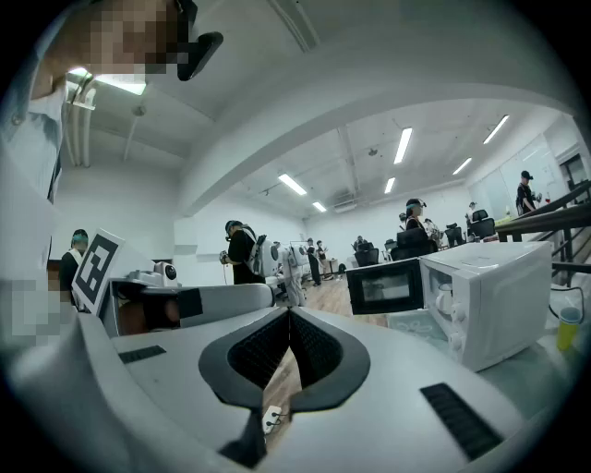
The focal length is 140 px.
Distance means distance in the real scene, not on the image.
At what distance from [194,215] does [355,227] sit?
527.3cm

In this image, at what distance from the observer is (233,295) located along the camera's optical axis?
9.4 centimetres

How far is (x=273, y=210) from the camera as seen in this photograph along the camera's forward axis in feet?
15.277

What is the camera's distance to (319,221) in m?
5.877

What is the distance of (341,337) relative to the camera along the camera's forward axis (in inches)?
2.45

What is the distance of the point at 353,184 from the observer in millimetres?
4526

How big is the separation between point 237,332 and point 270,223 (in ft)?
14.364

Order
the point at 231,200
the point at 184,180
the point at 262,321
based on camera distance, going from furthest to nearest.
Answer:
1. the point at 231,200
2. the point at 184,180
3. the point at 262,321

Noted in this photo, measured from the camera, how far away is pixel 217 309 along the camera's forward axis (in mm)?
83

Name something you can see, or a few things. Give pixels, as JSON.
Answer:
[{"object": "small yellow cup", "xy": [570, 326]}]

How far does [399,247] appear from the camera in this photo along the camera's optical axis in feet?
3.983

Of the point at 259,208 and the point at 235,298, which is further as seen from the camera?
the point at 259,208

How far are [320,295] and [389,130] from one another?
171.92 inches

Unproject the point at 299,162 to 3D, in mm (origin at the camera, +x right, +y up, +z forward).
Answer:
(157, 1810, 3129)

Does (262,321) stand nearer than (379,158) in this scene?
Yes

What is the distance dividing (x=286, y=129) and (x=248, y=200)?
3.061 meters

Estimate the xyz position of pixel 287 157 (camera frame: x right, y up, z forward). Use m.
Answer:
(-0.124, 1.798, 2.902)

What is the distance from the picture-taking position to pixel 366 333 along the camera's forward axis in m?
0.062
